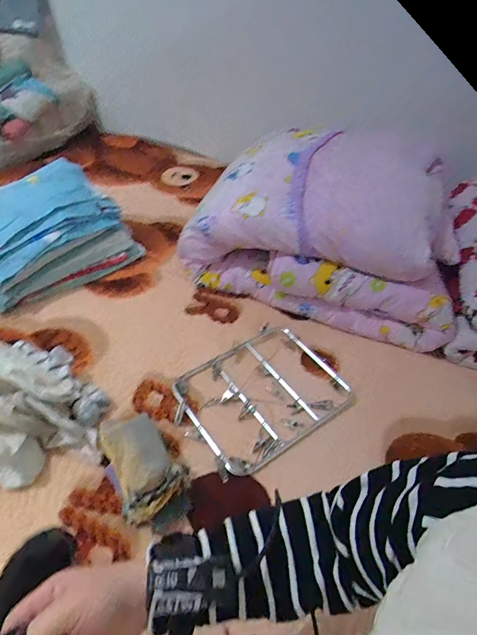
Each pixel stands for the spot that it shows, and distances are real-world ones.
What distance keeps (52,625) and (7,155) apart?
1.61 metres

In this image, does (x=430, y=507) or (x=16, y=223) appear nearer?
(x=430, y=507)

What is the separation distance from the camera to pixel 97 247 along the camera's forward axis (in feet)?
3.38

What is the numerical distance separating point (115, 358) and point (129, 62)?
50.83 inches

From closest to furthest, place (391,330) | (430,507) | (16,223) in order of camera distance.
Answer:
(430,507), (16,223), (391,330)

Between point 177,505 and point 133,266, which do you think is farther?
point 133,266

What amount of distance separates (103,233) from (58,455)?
0.59m

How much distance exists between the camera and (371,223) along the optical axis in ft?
3.72

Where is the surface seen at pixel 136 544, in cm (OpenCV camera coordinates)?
(-15.6, 34.5, 58.0)

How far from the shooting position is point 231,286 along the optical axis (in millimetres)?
1062

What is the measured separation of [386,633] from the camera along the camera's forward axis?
0.708 ft

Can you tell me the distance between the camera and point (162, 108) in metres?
1.66

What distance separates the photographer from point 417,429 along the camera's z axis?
2.629ft

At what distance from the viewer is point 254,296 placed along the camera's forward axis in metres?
1.04

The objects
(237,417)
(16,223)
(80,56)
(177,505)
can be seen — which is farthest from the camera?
(80,56)

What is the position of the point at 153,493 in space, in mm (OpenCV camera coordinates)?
(-124, 258, 558)

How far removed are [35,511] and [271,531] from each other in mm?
440

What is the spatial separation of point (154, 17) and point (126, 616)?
1.54 metres

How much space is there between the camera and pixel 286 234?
2.976ft

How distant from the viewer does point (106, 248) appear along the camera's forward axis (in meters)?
1.05

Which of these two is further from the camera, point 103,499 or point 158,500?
point 103,499

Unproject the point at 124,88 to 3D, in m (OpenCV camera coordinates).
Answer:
(-0.500, -1.008, 1.676)

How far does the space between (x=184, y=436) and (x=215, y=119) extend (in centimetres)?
128.1
